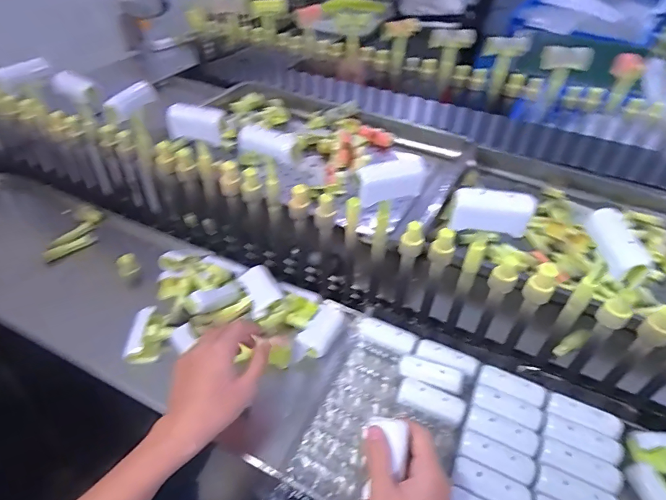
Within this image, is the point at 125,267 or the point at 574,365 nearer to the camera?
the point at 574,365

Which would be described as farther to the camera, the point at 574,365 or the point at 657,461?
the point at 574,365

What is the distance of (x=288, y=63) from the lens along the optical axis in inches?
46.66

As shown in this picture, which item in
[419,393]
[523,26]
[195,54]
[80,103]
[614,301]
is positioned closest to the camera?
[614,301]

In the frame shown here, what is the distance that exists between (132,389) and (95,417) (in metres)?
0.46

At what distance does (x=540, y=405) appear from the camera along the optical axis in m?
0.51

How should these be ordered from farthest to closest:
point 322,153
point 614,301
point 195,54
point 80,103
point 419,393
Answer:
point 195,54 > point 322,153 > point 80,103 > point 419,393 > point 614,301

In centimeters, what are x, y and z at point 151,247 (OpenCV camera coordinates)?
(-29.0, -0.4, 68.1)

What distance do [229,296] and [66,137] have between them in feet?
1.22

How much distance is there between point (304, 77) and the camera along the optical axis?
4.093 feet

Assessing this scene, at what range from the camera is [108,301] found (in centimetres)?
62.8

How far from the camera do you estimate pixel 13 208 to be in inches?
30.44

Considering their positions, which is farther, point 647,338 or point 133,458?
point 647,338

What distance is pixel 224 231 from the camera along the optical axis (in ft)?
2.41

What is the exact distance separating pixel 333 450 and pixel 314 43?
908mm

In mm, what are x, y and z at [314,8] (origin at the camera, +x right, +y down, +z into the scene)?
(-43, -570, 1002)

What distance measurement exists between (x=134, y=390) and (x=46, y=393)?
0.47 meters

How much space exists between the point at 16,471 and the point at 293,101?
3.129ft

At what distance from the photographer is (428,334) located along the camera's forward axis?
1.864 feet

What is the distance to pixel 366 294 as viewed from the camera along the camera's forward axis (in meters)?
0.64

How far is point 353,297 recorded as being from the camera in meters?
0.65

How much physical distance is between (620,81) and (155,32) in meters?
1.24

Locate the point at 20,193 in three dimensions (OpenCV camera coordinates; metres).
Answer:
(-0.570, -0.102, 0.776)
